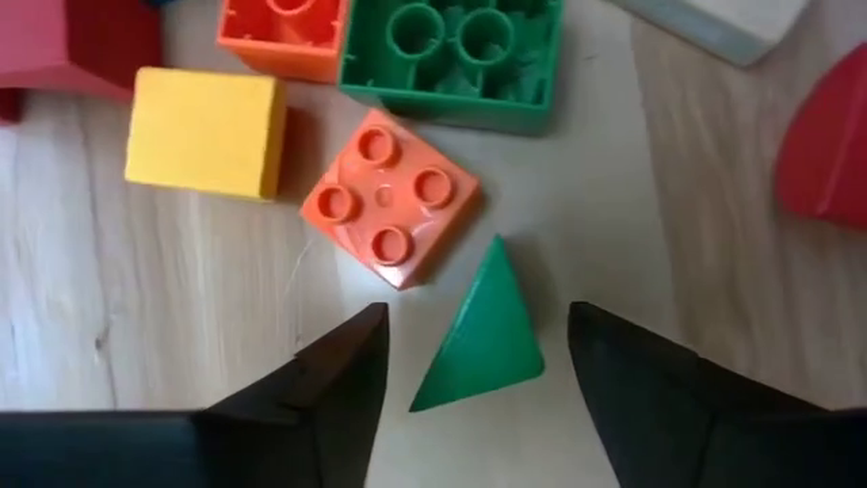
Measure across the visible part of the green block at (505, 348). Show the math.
True size ≈ 1.9 cm
Edges: (453, 323), (543, 367)
Size in pixels = √((543 − 453)² + (367 − 323)²) = 100 px
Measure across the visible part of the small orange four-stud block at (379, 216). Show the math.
True size ≈ 3.0 cm
Edges: (353, 254), (428, 146)
Size in pixels = √((428 − 353)² + (254 − 146)²) = 131 px
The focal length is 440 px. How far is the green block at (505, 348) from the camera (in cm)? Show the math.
Distance = focal length × true size / size in pixels = 440 × 1.9 / 100 = 8.4 cm
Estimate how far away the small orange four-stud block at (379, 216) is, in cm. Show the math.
Distance = focal length × true size / size in pixels = 440 × 3.0 / 131 = 10.1 cm
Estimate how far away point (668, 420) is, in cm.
6.7
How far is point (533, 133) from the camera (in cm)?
11.2
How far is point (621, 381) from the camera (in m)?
0.08
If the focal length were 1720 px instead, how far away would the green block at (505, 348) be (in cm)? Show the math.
Distance = focal length × true size / size in pixels = 1720 × 1.9 / 100 = 32.7 cm
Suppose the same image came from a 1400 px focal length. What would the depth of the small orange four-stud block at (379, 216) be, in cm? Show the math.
Distance = focal length × true size / size in pixels = 1400 × 3.0 / 131 = 32.1 cm
